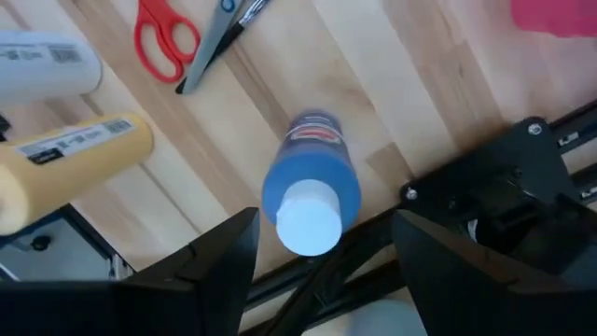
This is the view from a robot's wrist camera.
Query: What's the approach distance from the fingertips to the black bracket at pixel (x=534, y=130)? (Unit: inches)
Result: 5.3
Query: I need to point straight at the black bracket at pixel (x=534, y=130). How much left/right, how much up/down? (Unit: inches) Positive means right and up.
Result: 6.8, 0.1
